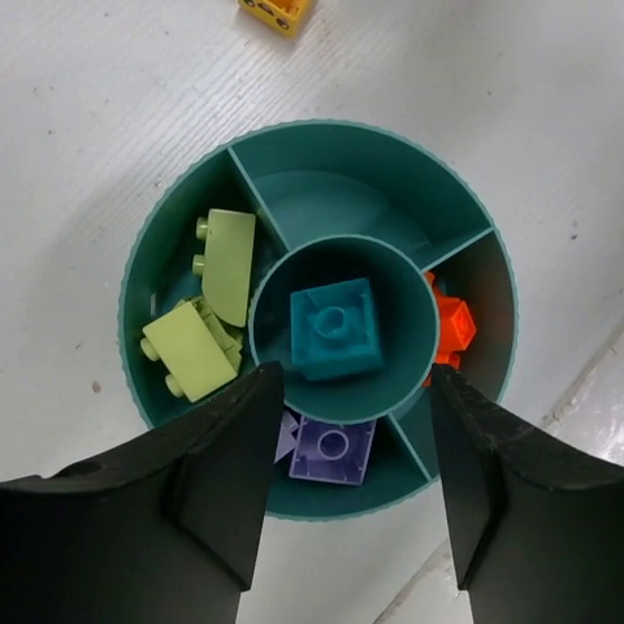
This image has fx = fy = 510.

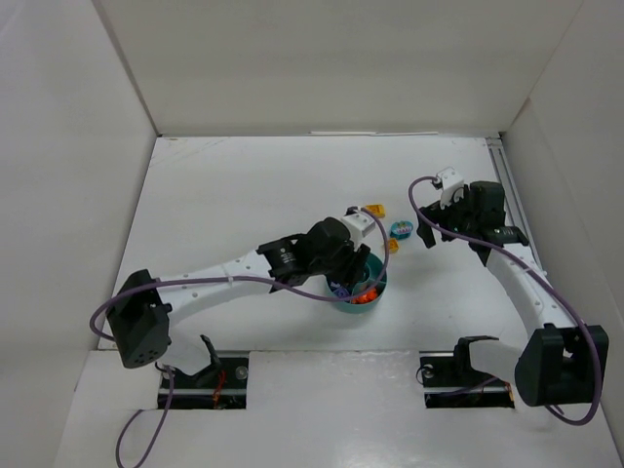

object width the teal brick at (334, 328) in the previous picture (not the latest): 3.2 cm
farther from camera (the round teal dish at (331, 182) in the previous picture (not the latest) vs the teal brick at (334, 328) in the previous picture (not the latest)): the round teal dish
